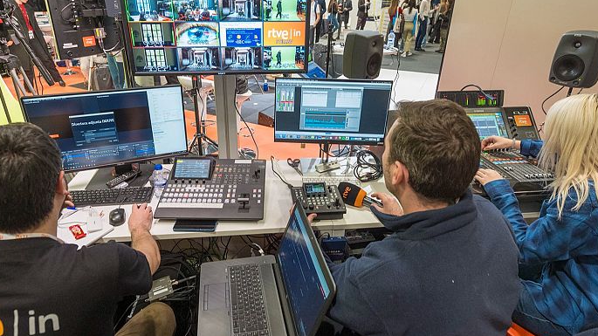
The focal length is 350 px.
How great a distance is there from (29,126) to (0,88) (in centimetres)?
222

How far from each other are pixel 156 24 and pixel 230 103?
617mm

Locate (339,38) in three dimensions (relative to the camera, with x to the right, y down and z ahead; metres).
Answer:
(1.12, -3.69, 9.80)

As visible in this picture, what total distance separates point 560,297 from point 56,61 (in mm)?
8709

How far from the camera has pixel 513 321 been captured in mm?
1589

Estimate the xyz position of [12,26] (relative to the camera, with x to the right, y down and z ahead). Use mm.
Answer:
(-2104, -1038, 2351)

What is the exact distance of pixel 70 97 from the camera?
1.56 metres

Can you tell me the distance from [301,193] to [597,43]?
7.30ft

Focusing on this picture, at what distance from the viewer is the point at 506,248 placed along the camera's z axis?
1001mm

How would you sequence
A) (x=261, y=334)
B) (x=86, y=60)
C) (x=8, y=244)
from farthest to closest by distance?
(x=86, y=60) → (x=261, y=334) → (x=8, y=244)

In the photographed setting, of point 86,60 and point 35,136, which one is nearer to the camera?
point 35,136

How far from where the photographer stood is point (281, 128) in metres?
1.94

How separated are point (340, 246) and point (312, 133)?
62 cm

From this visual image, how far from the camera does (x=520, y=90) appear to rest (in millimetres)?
3550

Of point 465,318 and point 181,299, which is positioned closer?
point 465,318

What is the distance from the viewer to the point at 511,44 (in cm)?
343

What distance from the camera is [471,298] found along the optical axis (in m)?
0.90

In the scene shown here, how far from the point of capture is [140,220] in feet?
4.79

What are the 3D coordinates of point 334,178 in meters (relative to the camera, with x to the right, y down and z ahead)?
(0.20, 0.05, 1.99)

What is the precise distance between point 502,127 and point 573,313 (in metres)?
1.17

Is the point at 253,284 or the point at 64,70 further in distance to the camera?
the point at 64,70

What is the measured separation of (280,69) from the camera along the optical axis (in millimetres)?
1887

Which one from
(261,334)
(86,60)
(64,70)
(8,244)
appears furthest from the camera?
(64,70)
